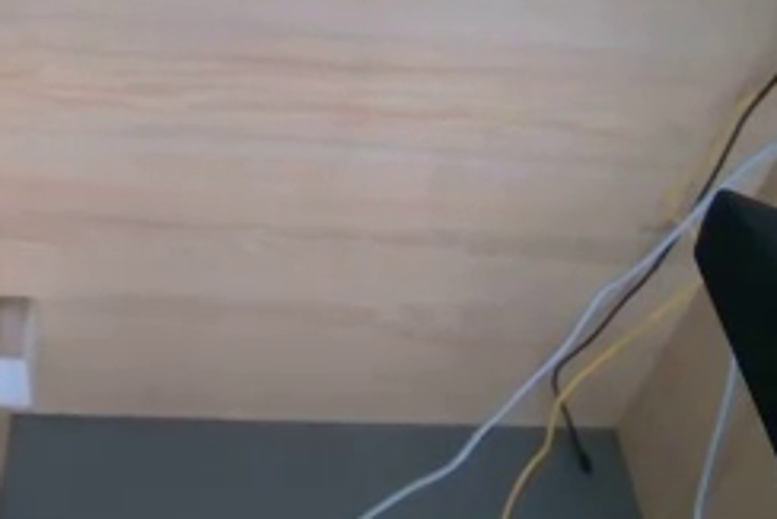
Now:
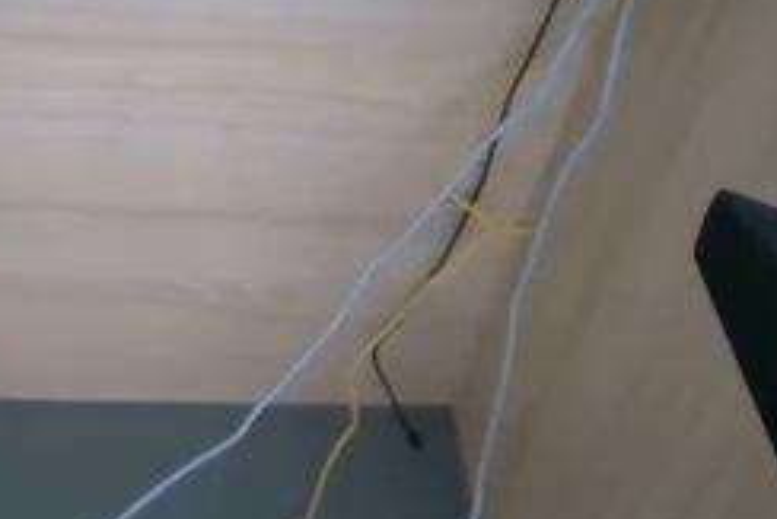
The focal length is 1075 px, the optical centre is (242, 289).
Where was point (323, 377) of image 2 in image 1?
[492, 398]
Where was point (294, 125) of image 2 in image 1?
[515, 151]
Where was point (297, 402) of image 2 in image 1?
[462, 423]
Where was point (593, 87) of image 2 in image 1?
out of view
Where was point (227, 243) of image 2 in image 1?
[423, 267]
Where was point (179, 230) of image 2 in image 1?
[377, 254]
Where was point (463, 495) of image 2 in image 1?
out of view
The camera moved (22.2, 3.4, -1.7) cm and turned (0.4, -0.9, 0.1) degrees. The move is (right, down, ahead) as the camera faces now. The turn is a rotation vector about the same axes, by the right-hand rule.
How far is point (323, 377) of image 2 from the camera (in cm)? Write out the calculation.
Same point in image 1: (492, 398)
Lens distortion: small
Without the rotation = (492, 398) rotated by (-0.4, 0.9, -0.1) degrees = (510, 406)
Parallax in x = 510 - 323 = 187 px
Pixels from centre = 510 - 242 = 268 px
Depth = (focal length · move right - pixels from centre · move ahead) / parallax = (1075 · 22.2 - 268 · (-1.7)) / 187 = (23865 - (-455.6)) / 187 = 24320.6 / 187 = 130.1 cm
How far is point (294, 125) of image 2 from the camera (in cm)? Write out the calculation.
Same point in image 1: (515, 151)
Lens distortion: small
Without the rotation = (515, 151) rotated by (-0.4, 0.9, -0.1) degrees = (533, 158)
Parallax in x = 533 - 294 = 239 px
Pixels from centre = 533 - 242 = 291 px
Depth = (focal length · move right - pixels from centre · move ahead) / parallax = (1075 · 22.2 - 291 · (-1.7)) / 239 = (23865 - (-494.7)) / 239 = 24359.7 / 239 = 101.9 cm
